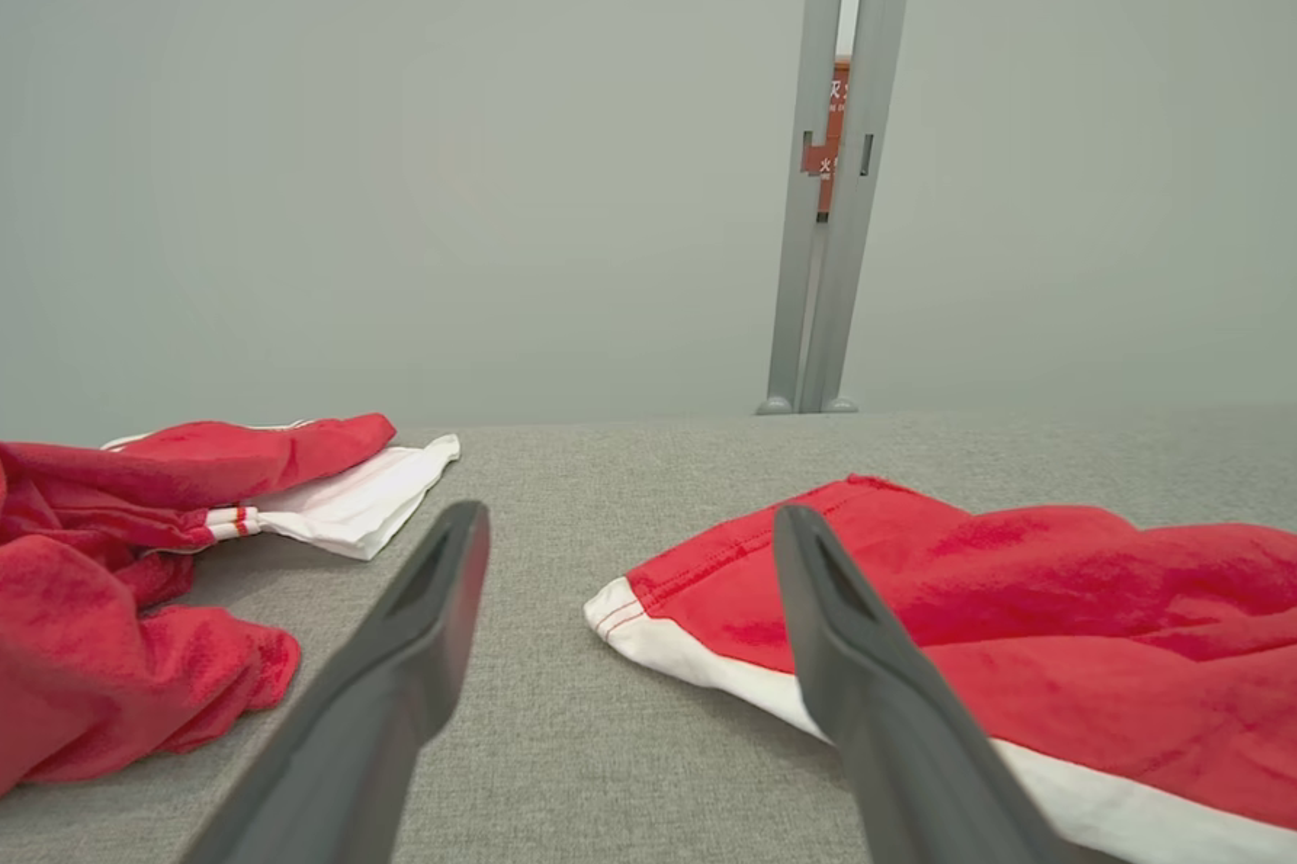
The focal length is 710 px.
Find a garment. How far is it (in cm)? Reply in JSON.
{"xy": [5, 675], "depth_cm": 18.7}
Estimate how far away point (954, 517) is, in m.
0.29
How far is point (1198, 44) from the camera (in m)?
0.59
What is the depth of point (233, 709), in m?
0.23
